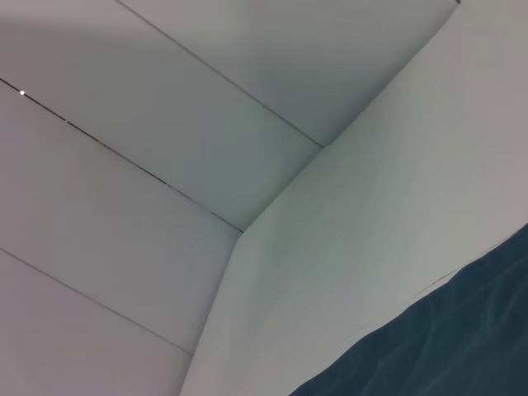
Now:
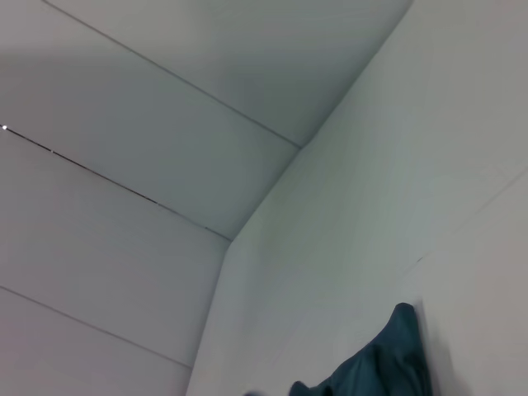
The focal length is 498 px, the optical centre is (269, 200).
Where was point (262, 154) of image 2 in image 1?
[283, 150]
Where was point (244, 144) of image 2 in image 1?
[266, 139]
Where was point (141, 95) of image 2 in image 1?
[169, 79]
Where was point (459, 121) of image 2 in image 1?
[493, 144]
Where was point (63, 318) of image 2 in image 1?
[72, 292]
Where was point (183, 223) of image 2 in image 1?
[196, 210]
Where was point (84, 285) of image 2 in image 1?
[95, 262]
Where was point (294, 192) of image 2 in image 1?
[312, 192]
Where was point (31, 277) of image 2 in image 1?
[44, 249]
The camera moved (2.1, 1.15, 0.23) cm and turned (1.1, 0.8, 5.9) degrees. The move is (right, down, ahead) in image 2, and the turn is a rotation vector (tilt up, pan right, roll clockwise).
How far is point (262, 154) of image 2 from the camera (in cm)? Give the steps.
Same point in image 1: (283, 150)
Lens distortion: small
Corrected for the turn = (283, 150) rotated by (-1.1, -0.8, -5.9) degrees = (271, 159)
Disparity in x = 271 - 262 = 9 px, too small to triangulate
Depth: about 115.6 cm
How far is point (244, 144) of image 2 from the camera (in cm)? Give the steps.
Same point in image 1: (266, 139)
Lens distortion: small
Corrected for the turn = (266, 139) rotated by (-1.1, -0.8, -5.9) degrees = (253, 150)
Disparity in x = 253 - 244 = 9 px, too small to triangulate
Depth: about 114.4 cm
